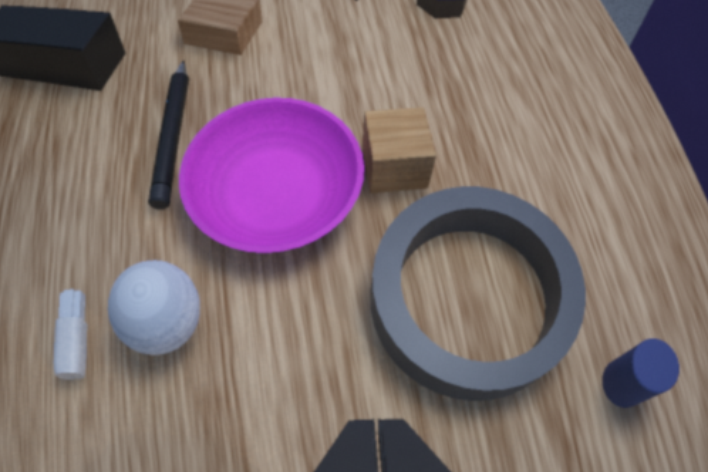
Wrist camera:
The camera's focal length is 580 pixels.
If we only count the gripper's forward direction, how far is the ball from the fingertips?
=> Approx. 83 mm.
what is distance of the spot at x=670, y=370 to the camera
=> Approx. 230 mm.
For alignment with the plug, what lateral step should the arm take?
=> 138 mm left.
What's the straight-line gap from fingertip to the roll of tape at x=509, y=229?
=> Approx. 160 mm.
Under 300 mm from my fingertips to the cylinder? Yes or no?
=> Yes.
